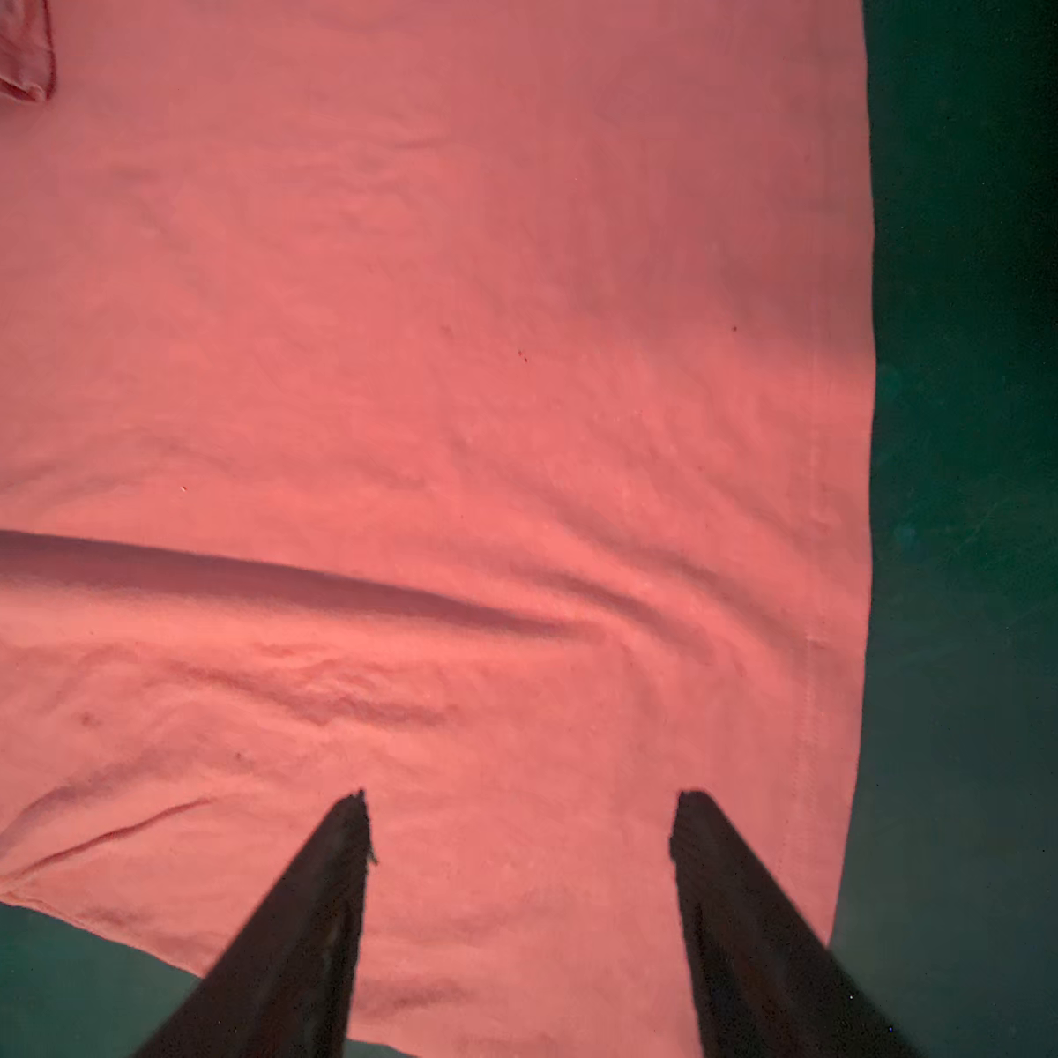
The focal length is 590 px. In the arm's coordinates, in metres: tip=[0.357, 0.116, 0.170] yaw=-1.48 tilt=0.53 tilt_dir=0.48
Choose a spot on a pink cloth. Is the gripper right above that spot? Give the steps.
Pink cloth: at (340, 358)
Where the gripper would land: (580, 643)
Error right in the image ≈ -0.106 m
Error up in the image ≈ 0.116 m
Image right, in the arm's axes = (cos(yaw), sin(yaw)) = (cos(-1.48), sin(-1.48)) = (0.091, -0.996)
Image up, in the arm's axes = (-sin(yaw), cos(yaw)) = (0.996, 0.091)
Move = error right × image right + error up × image up = -0.106 × (0.091, -0.996) + 0.116 × (0.996, 0.091) = (0.106, 0.116) m
Goal = tip + move = (0.357, 0.116) + (0.106, 0.116) = (0.463, 0.232) m
Length of the move = √(0.106² + 0.116²) = 0.157 m
Lined up (within 0.02 m)? 0.157 ≥ 0.02, so no
